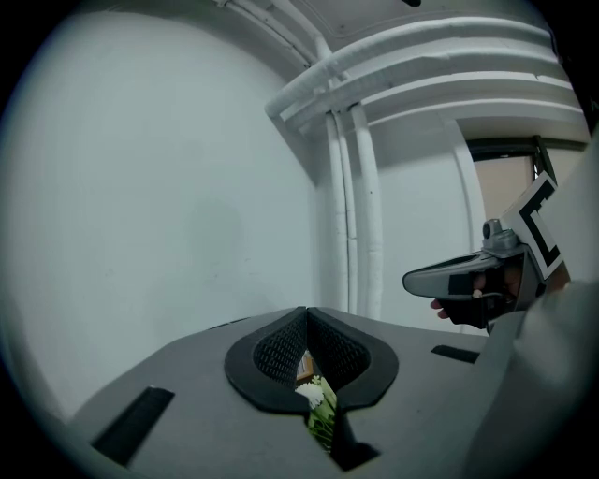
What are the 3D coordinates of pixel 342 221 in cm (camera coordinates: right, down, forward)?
(22.8, -10.4, 77.6)

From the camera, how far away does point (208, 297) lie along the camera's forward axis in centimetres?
51.1

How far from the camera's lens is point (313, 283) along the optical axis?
3.413ft

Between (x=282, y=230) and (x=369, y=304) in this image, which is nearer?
(x=369, y=304)

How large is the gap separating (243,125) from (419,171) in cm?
105.8

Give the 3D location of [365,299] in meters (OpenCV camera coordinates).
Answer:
(0.352, 0.333, 0.706)

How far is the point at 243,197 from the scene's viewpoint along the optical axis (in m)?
0.658

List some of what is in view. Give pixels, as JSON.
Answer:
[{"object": "flowers", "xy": [318, 405]}]

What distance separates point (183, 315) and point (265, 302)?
40.2 centimetres

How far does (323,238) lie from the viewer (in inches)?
42.36

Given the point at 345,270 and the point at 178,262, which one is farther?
the point at 345,270

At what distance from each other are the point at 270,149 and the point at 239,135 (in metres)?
0.211

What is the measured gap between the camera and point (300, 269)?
3.100 feet

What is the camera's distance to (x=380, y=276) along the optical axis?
657mm

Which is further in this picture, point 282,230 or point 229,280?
point 282,230

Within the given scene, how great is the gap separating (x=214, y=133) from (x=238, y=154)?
16.0 cm

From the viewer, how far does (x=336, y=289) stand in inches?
31.93

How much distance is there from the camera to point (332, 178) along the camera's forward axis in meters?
0.810
